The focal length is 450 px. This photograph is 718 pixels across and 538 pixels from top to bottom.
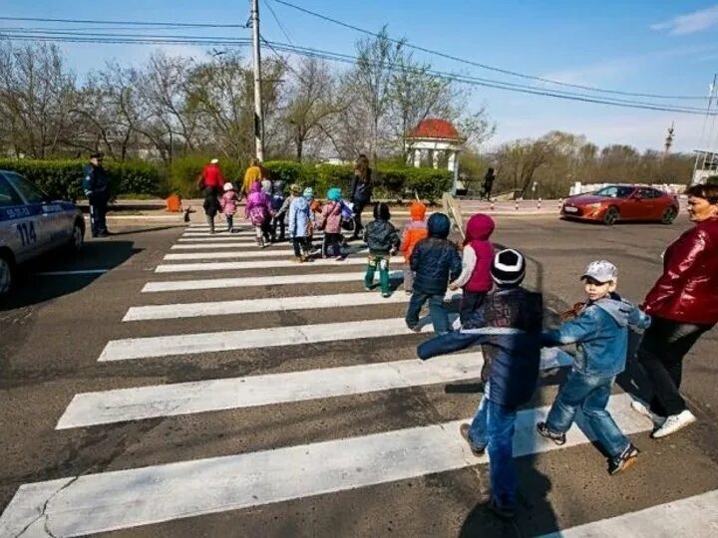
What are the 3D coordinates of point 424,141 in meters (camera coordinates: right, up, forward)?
(3.33, 6.47, 23.03)

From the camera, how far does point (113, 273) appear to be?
7.65m

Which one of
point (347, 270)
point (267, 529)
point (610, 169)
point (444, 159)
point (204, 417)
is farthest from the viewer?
point (610, 169)

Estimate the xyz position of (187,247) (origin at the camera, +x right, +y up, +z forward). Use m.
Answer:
(-3.77, 0.47, 9.97)

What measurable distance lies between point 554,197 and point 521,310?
39.7 meters

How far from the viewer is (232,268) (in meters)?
8.16

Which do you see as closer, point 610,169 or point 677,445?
point 677,445

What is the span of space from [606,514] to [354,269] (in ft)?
19.7

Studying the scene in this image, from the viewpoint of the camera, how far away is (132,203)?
16703 mm

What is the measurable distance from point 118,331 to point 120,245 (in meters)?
5.55

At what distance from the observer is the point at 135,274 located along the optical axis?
25.0 ft

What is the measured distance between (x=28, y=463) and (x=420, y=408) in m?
2.81

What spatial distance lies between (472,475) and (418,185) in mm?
17078

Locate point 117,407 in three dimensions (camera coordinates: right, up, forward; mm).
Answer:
(-1959, -1127, 3664)

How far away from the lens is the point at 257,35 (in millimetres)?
16531

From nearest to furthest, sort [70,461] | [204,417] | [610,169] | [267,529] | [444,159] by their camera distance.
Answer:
[267,529] < [70,461] < [204,417] < [444,159] < [610,169]

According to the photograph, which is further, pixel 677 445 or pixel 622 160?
pixel 622 160

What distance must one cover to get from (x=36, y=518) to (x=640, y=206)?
20494mm

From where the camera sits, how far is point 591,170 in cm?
4522

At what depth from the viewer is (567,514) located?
2.68 meters

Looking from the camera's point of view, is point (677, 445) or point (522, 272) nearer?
point (522, 272)

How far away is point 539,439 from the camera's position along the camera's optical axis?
3.38 metres

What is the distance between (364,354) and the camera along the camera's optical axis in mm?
4809
